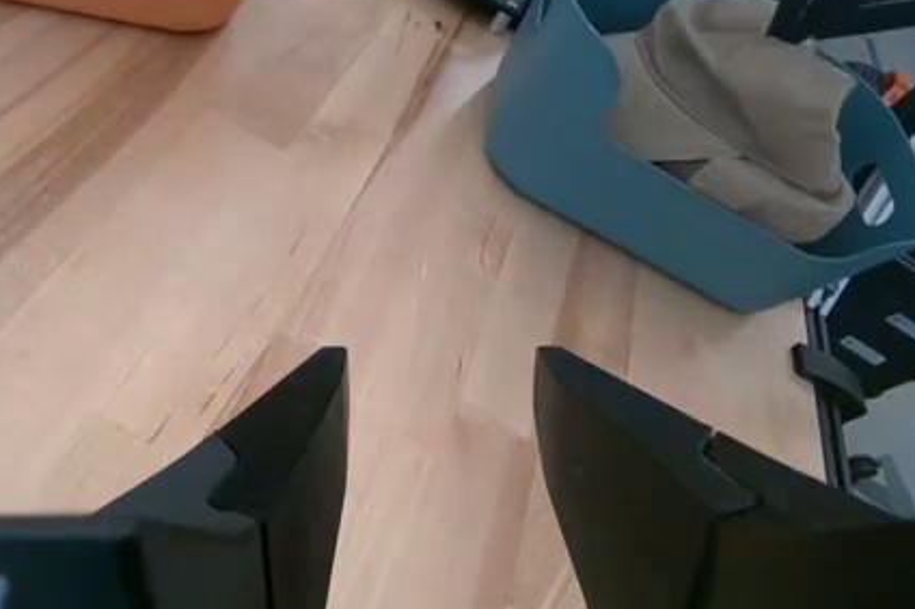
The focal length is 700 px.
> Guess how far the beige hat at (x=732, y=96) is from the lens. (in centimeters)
40.3 cm
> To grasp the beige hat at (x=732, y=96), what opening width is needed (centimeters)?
9.4 cm
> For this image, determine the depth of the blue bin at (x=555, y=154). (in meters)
0.414 m
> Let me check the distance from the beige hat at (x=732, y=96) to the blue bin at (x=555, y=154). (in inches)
4.2 in
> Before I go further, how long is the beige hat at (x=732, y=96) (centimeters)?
14.0 cm
